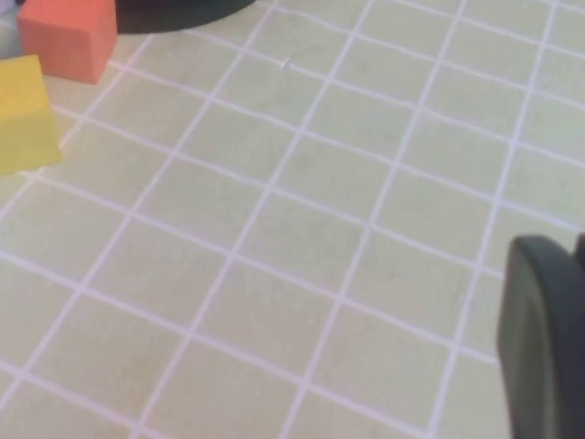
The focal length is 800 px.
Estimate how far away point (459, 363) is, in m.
0.317
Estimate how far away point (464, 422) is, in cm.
30.1
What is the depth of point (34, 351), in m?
0.308
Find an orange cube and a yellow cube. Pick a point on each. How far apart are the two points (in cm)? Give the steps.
Orange cube: pixel (67, 15), depth ≈ 38.6 cm
Yellow cube: pixel (9, 120), depth ≈ 34.0 cm
Gap in the image plane ≈ 5.4 cm
Depth gap = 38.6 - 34.0 = 4.6 cm
Total distance = √(gap in the image plane² + depth gap²) = √(5.4² + 4.6²) = 7.1 cm
